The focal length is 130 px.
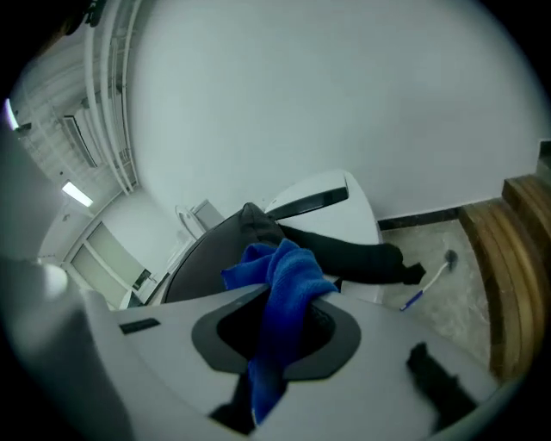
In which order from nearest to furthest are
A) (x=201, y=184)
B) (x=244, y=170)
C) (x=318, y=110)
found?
1. (x=318, y=110)
2. (x=244, y=170)
3. (x=201, y=184)

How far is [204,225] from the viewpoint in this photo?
683 mm

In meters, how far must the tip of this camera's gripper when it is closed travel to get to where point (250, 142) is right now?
0.78

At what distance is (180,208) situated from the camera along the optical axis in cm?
69.0

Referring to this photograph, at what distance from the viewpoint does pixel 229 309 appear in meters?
0.06

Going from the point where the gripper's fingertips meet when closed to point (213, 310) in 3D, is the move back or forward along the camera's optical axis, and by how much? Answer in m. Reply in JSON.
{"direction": "back", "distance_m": 0.048}

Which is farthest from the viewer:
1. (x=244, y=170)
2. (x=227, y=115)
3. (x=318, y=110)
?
(x=244, y=170)

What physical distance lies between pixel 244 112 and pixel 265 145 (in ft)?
0.71

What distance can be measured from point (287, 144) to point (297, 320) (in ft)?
2.28

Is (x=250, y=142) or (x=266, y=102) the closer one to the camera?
(x=266, y=102)

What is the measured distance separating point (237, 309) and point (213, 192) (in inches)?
50.19

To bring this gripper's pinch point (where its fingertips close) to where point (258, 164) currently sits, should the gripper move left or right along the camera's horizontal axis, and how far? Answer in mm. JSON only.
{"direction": "left", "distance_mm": 112}

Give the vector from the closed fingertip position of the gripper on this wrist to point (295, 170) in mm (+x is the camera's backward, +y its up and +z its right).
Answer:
(-579, 329, 105)

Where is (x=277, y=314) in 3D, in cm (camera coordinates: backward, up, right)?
(-7.9, -6.6, 0.0)

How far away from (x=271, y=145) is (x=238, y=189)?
466 millimetres

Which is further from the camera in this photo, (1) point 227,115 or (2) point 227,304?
(1) point 227,115

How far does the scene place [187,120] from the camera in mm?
700

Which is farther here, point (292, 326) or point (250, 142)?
point (250, 142)

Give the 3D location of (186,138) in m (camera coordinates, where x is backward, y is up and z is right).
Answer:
(-0.830, 0.684, -0.757)

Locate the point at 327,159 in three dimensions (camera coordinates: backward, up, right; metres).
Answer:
(-0.566, 0.294, 0.238)

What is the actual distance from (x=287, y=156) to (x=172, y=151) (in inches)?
48.55

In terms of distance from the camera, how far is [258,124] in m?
0.58

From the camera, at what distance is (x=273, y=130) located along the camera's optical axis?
1.884ft

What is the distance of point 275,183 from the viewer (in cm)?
79.9

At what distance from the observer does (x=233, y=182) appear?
37.24 inches

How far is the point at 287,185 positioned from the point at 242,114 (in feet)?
1.57

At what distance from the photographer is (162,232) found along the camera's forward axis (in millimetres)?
2862
